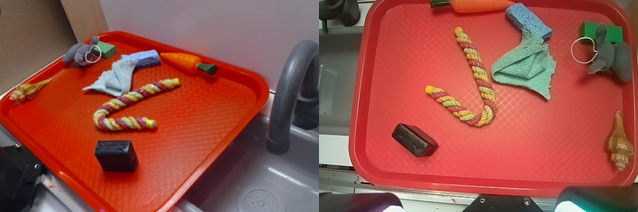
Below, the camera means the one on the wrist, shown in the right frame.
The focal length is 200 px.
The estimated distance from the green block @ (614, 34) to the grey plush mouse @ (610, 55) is 0.051 meters.
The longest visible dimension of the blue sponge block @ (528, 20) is 0.081 meters.
